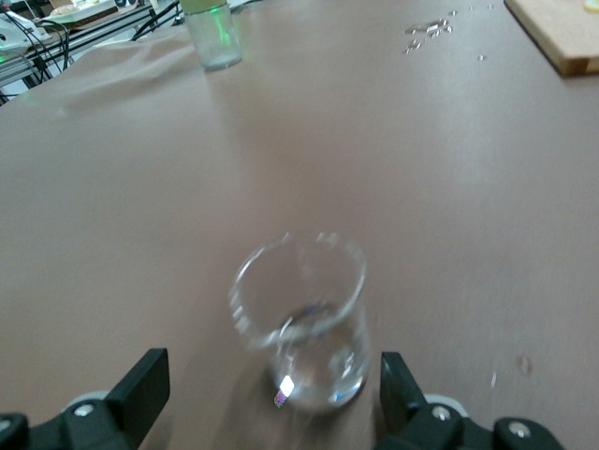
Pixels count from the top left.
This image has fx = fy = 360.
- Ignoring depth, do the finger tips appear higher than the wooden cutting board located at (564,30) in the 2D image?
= no
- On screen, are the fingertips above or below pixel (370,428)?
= above
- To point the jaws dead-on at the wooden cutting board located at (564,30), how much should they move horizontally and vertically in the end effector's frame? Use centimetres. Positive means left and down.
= [-28.6, -23.7]
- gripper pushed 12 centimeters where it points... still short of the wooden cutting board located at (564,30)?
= yes
